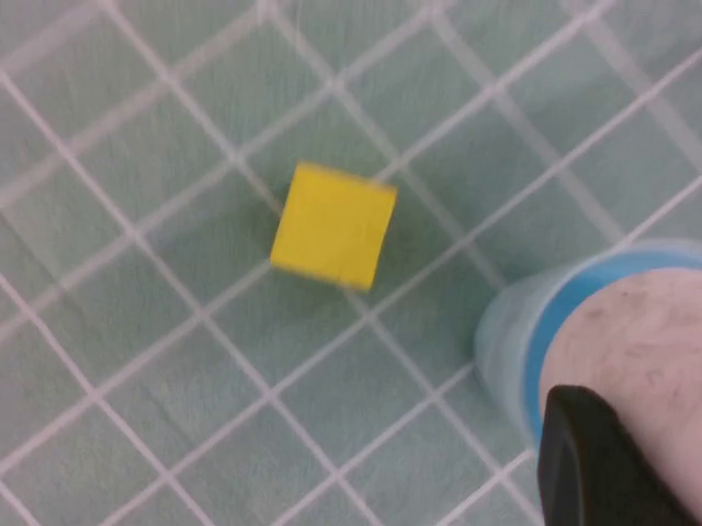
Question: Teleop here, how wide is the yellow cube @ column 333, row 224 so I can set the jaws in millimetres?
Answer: 35 mm

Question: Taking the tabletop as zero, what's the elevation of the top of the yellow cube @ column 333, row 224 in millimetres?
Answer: 36 mm

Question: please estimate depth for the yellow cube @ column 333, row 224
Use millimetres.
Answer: 226 mm

